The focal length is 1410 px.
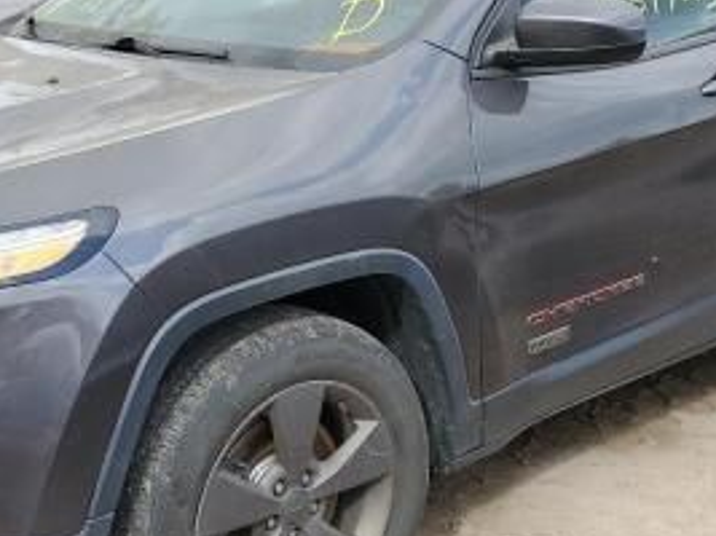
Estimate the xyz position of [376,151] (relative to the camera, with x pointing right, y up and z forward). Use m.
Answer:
(0.04, 0.25, 2.98)

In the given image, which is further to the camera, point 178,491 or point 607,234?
point 607,234

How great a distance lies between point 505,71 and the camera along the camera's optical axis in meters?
3.23

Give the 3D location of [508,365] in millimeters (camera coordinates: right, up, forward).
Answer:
(348, -227, 3301)

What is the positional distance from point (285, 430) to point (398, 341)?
0.43 metres

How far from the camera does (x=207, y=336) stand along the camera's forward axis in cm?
279

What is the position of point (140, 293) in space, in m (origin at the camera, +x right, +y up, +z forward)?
(-0.40, -0.05, 2.57)

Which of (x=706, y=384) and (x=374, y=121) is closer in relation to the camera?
(x=374, y=121)

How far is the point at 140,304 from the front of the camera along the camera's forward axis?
257cm

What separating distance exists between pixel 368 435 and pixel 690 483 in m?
1.35

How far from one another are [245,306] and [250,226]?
16 centimetres

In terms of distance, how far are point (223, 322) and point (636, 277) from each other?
48.9 inches

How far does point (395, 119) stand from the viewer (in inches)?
120

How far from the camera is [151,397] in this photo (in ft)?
8.67

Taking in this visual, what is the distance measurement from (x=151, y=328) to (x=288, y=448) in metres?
0.44

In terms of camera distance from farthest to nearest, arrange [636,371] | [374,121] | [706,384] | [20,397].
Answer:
[706,384] → [636,371] → [374,121] → [20,397]

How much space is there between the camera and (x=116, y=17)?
12.4 feet

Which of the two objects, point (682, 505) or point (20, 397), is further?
point (682, 505)

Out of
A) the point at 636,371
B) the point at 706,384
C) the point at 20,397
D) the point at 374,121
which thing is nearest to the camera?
the point at 20,397

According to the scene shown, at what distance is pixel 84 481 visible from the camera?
2563 millimetres

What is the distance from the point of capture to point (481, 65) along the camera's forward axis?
3200mm

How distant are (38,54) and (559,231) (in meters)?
1.39

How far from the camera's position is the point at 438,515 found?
3763 millimetres
